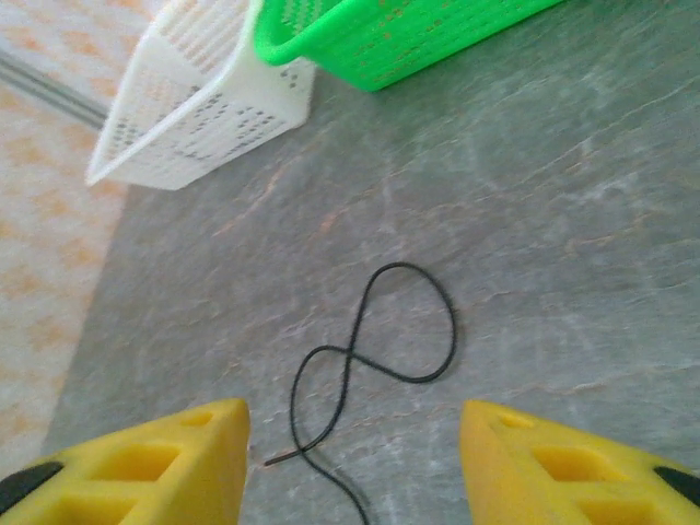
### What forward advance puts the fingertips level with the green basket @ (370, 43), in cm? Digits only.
26.6

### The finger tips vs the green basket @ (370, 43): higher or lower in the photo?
lower

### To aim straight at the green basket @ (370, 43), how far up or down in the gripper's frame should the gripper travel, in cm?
up 7.8

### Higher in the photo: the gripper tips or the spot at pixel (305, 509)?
the gripper tips

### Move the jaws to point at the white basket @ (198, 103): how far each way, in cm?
left 13.1; up 3.4

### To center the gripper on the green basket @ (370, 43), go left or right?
right

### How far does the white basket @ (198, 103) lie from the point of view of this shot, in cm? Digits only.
35.5

